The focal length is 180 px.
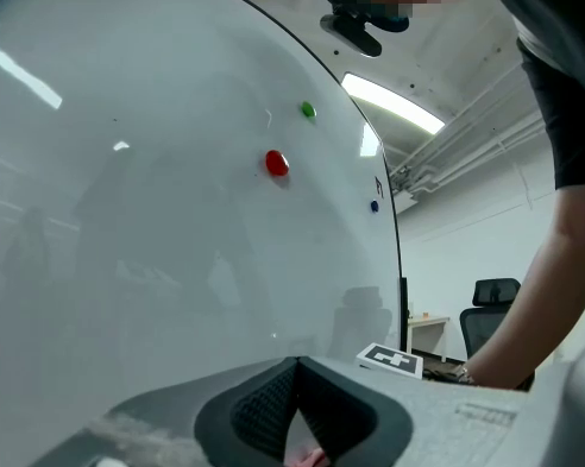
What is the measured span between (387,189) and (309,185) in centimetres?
44.7

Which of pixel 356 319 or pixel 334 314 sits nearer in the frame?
pixel 334 314

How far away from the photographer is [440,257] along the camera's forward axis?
246.9 centimetres

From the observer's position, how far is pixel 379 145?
662 millimetres

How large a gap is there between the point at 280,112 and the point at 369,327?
38.3cm

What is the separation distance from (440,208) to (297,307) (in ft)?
11.56

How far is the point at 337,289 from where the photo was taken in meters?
0.24

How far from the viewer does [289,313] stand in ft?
0.55

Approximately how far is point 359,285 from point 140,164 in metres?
0.32

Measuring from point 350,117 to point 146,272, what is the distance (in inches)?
22.58

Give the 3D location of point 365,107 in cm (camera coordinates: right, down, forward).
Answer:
(95.6, -171.2, 213.4)

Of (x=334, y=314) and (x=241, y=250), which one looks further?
(x=334, y=314)

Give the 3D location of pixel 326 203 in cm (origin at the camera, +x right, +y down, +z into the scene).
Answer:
(4.9, -4.3, 25.9)

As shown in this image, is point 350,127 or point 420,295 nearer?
point 350,127

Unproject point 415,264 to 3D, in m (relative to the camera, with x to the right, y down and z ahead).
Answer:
(2.275, 0.503, 2.914)

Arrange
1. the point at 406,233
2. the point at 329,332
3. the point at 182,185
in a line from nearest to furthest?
the point at 182,185 < the point at 329,332 < the point at 406,233

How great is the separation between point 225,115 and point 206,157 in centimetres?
6.0

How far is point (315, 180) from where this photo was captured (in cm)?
25.2

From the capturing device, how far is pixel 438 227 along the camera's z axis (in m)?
2.60

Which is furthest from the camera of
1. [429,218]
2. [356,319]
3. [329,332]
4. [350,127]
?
[429,218]

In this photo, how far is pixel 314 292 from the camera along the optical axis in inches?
7.88

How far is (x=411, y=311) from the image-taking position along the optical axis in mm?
2443

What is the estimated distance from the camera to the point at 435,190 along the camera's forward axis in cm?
270.3
